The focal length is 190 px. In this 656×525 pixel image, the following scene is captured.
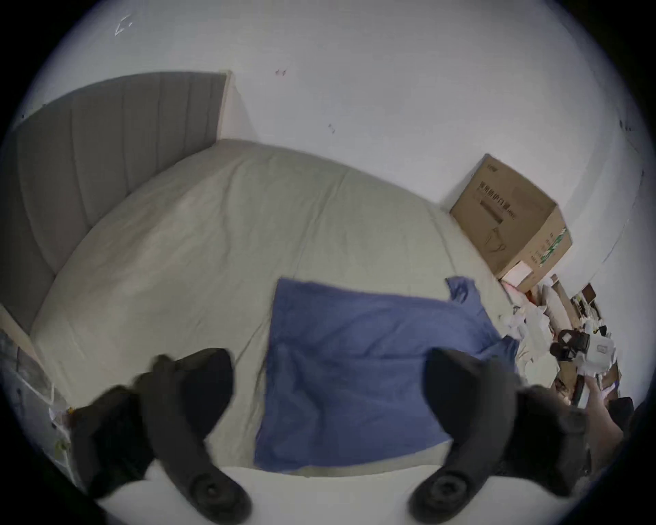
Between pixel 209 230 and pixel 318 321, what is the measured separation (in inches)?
11.61

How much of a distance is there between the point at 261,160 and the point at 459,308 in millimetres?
867

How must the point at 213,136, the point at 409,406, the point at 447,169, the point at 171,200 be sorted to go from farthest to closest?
the point at 447,169 > the point at 213,136 > the point at 171,200 > the point at 409,406

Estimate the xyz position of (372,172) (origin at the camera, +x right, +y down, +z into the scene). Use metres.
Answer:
(0.252, -0.511, 1.002)

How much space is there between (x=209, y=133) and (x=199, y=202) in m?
0.57

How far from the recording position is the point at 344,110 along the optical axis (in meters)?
0.76

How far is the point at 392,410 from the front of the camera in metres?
0.23

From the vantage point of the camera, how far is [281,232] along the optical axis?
431mm

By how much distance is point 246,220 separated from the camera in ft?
1.38

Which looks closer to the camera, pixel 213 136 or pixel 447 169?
pixel 213 136

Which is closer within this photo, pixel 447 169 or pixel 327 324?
pixel 327 324

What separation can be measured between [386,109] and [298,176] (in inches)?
23.87

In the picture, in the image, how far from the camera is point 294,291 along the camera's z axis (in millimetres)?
337

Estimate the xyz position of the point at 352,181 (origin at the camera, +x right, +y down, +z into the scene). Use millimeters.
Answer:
(109, -365, 811)

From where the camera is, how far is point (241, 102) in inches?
27.35

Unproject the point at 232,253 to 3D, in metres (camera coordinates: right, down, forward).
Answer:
(-0.185, -0.019, 0.347)

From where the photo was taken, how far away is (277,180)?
1.987ft

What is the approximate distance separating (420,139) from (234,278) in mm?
1103

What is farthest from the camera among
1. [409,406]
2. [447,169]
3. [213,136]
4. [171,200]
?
[447,169]

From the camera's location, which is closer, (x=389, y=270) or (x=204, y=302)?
(x=204, y=302)

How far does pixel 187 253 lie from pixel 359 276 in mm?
358

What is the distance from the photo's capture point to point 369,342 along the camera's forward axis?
12.28 inches

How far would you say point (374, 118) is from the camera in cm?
78.7
